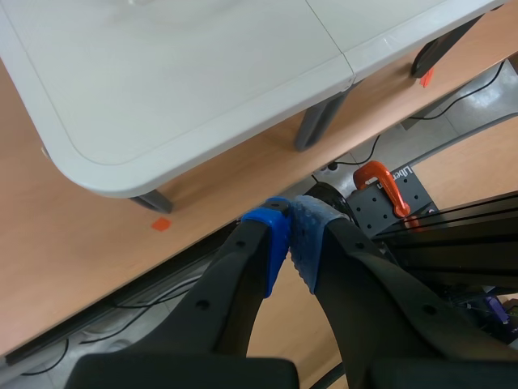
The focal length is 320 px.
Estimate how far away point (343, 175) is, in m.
1.315
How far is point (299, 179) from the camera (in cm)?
51.5
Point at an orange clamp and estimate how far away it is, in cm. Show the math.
Position in the image: (380, 173)
Opposite edges: (359, 168), (408, 203)
Size in the image = sqrt((408 - 359)^2 + (203 - 168)^2) = 60 px
Real size ≈ 10.0 cm
Depth = focal length * real size / size in the image = 320 * 10.0 / 60 = 53.3 cm
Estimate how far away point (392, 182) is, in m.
0.479
